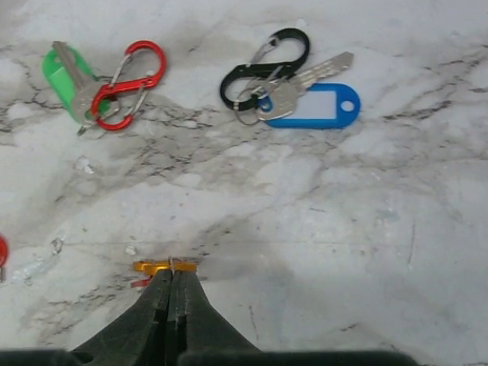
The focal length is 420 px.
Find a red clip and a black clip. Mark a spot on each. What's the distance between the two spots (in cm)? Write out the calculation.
Red clip: pixel (143, 83), depth: about 21.2 cm
Black clip: pixel (279, 69), depth: about 19.9 cm
Difference across the image: about 6.7 cm
Depth difference = 21.2 - 19.9 = 1.3 cm
Straight-line distance = sqrt(difference across the image^2 + depth difference^2) = sqrt(6.7^2 + 1.3^2) = 6.8 cm
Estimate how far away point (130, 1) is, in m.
0.222
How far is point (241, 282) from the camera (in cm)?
20.3
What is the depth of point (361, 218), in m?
0.196
